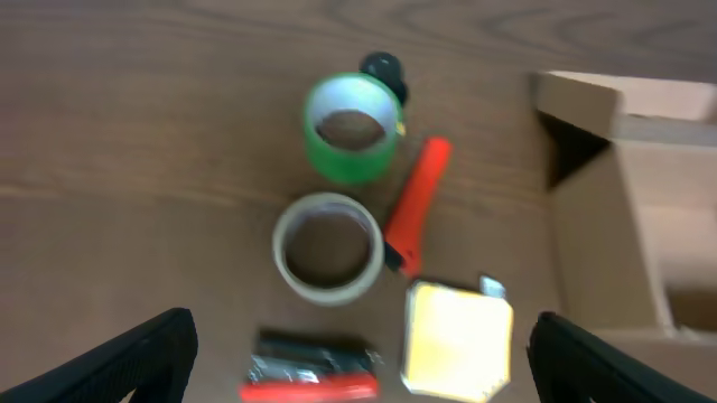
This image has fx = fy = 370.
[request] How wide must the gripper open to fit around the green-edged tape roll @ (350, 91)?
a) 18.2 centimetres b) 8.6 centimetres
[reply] b
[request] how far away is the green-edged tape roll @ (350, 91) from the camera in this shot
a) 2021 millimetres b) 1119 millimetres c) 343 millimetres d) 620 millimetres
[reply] c
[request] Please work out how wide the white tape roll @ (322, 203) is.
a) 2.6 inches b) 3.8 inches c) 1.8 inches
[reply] b
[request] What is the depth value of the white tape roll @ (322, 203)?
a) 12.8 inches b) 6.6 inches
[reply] a
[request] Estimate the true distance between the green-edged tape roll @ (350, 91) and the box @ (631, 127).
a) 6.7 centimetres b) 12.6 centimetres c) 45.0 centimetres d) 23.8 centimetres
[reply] d
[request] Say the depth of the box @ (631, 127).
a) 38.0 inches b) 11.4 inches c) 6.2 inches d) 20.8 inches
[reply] b
